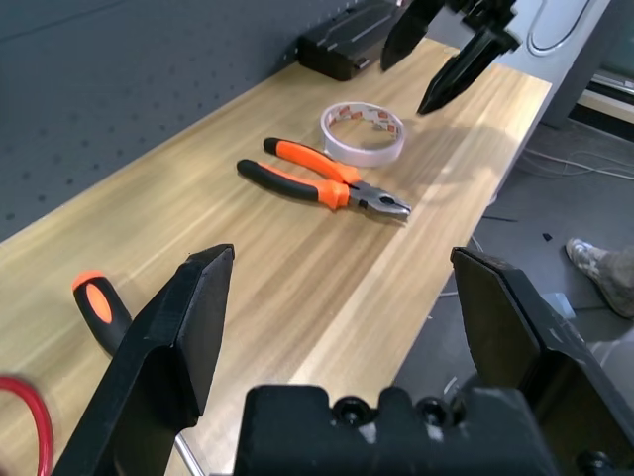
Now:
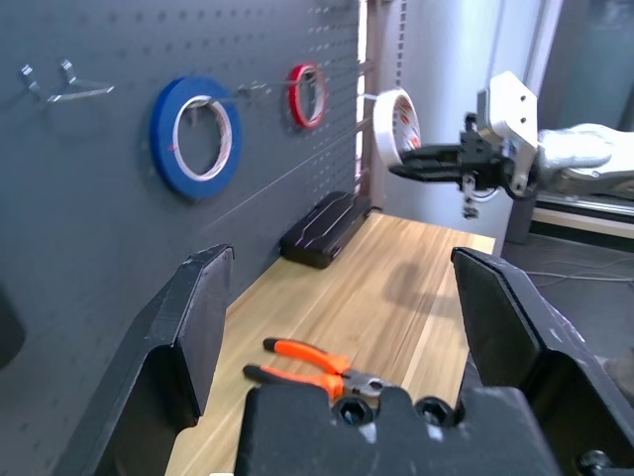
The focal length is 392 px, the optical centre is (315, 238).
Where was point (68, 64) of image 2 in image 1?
out of view
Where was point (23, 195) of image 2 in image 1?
out of view
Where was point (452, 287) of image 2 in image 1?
[490, 123]
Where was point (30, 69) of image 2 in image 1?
out of view
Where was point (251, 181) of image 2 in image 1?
out of view
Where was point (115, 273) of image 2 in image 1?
out of view
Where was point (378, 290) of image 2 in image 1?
[405, 112]
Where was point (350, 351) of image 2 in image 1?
[362, 166]
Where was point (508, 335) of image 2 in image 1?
on the gripper
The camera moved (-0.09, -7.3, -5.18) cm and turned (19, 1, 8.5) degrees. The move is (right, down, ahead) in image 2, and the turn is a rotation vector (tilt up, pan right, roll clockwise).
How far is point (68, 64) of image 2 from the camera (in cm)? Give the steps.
In image 1: out of view, so can't triangulate
Depth ≈ 27.0 cm
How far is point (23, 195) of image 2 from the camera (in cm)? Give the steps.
In image 1: out of view, so can't triangulate
Depth ≈ 26.0 cm
